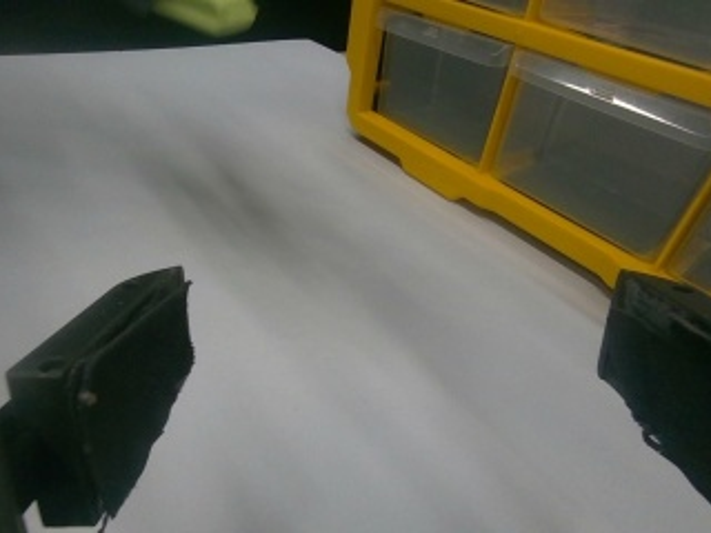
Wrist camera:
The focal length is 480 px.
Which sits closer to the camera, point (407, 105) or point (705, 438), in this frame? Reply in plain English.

Should be point (705, 438).

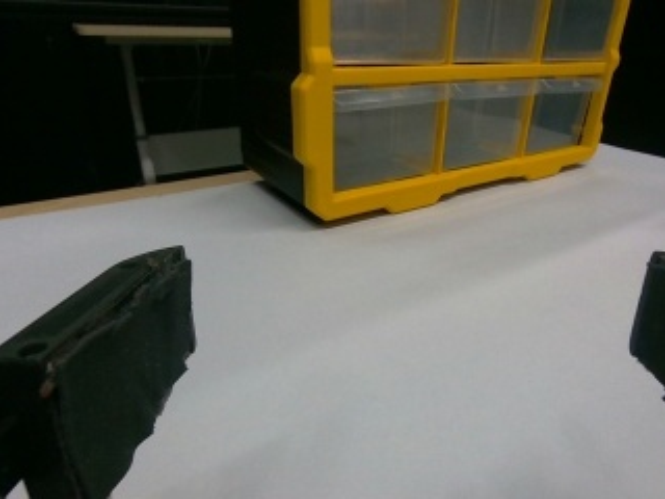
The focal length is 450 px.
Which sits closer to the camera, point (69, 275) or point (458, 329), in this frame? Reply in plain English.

Should be point (458, 329).

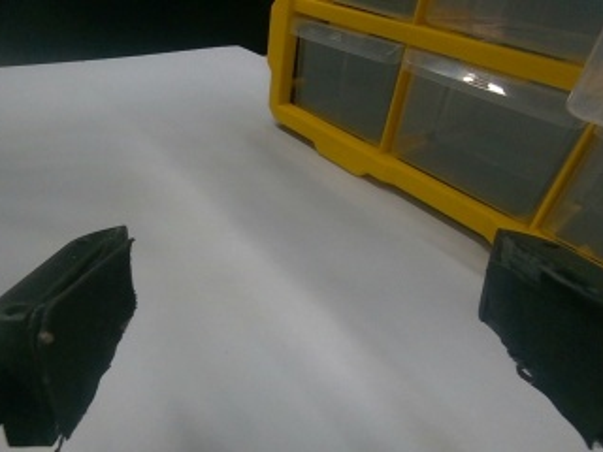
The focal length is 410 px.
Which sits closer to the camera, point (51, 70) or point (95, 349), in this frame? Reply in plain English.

Should be point (95, 349).

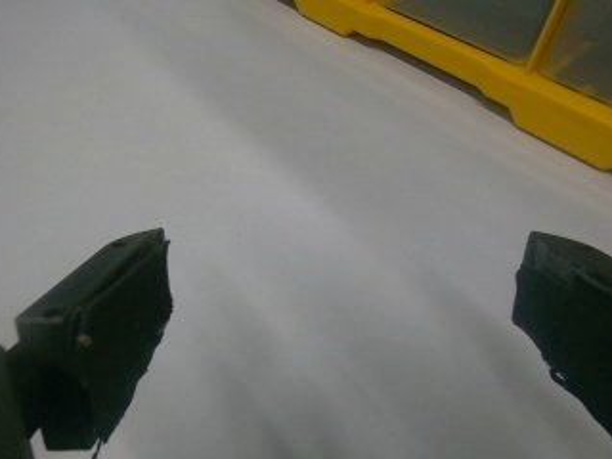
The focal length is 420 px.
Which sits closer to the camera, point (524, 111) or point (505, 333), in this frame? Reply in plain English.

Should be point (505, 333).

